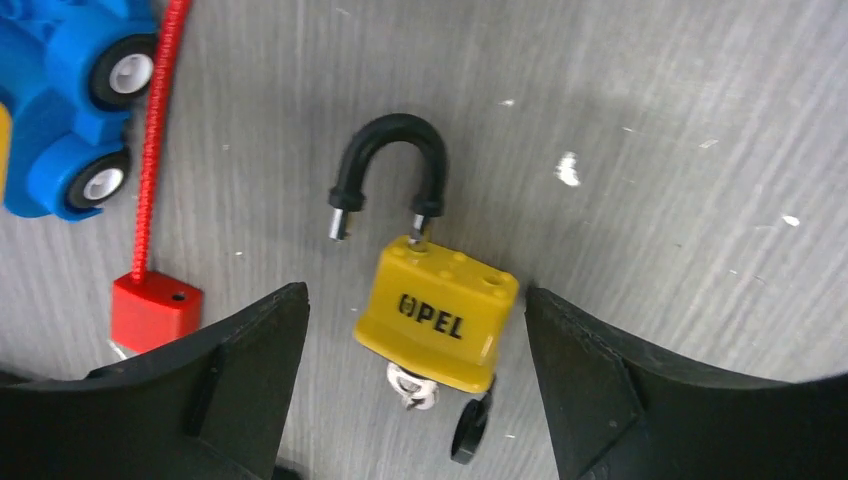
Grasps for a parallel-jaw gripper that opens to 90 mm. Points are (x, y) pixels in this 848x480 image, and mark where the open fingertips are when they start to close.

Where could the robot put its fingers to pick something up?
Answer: [[364, 256], [523, 317]]

